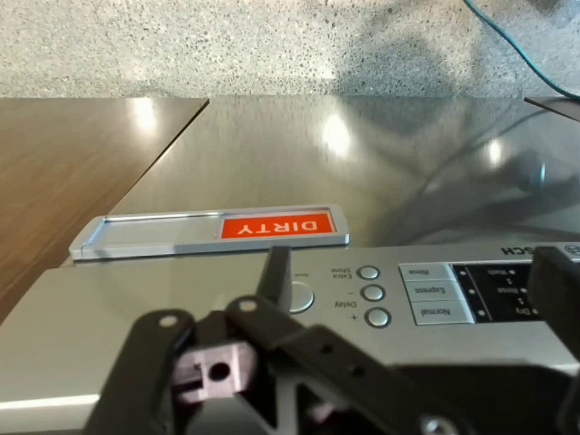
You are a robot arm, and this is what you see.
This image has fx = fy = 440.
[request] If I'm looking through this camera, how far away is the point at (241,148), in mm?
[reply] 513
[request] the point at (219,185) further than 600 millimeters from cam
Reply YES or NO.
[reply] NO.
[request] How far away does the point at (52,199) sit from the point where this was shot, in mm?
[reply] 408
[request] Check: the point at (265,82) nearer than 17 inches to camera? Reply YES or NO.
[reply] NO.
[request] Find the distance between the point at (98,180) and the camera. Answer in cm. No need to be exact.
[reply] 44
